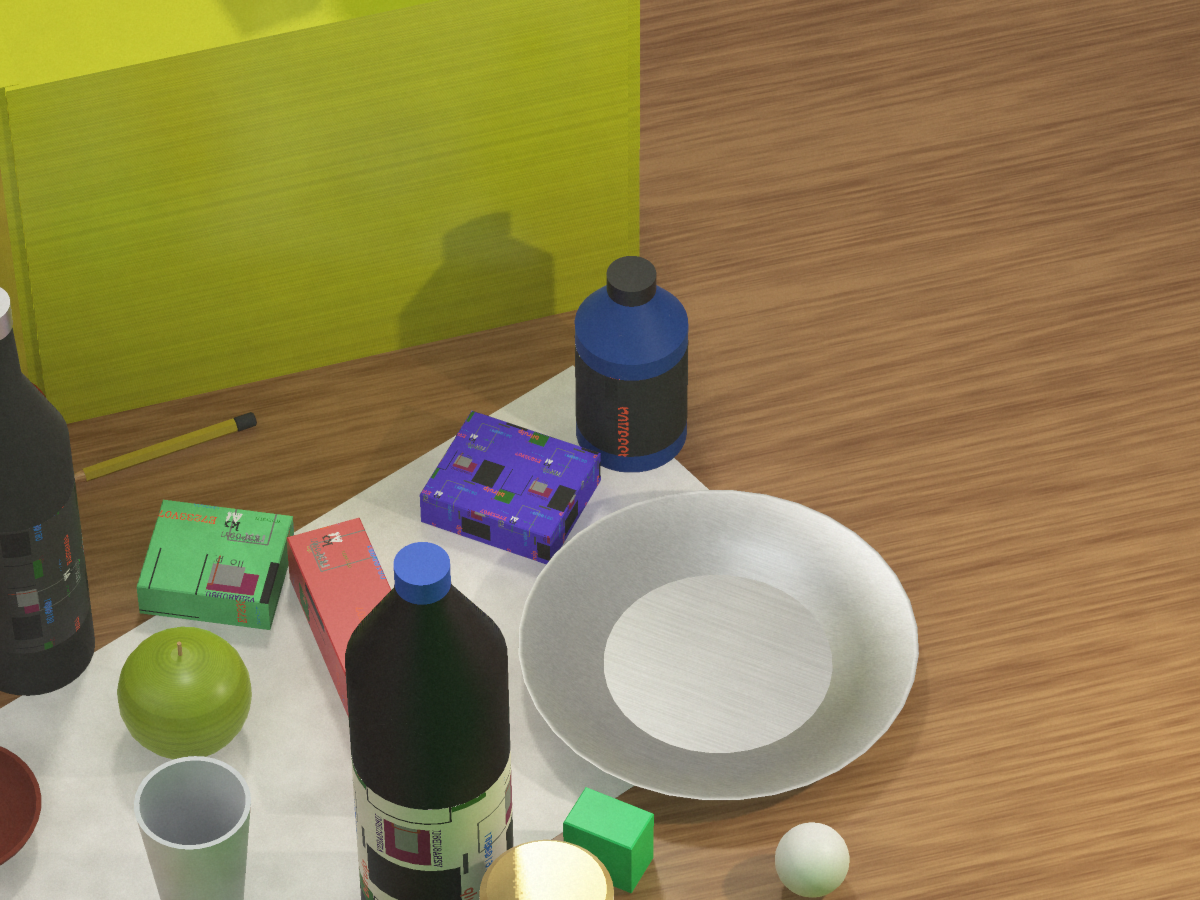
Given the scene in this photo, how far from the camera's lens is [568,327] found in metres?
3.171

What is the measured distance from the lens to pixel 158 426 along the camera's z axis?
3.117 m

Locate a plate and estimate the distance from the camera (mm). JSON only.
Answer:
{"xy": [718, 645], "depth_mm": 2993}

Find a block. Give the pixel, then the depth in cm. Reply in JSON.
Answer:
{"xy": [612, 835], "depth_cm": 285.1}

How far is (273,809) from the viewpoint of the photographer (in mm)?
2919

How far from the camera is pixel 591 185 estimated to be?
310.1cm

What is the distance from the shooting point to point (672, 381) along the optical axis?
304.2 cm

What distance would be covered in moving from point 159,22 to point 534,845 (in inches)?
21.54

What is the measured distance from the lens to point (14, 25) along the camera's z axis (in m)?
2.934

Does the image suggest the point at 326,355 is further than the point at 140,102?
Yes

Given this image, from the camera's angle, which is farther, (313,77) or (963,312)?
(963,312)

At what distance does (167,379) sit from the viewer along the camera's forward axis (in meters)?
3.117

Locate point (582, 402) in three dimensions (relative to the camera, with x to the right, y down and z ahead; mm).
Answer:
(-11, -29, 3067)

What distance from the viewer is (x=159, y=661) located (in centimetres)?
290.1

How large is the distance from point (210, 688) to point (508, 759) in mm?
233

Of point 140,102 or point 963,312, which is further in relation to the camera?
point 963,312

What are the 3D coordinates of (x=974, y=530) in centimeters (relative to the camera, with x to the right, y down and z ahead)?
(22.9, 4.9, 305.8)

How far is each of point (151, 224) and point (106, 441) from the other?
167 mm

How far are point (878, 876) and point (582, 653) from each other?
234 millimetres
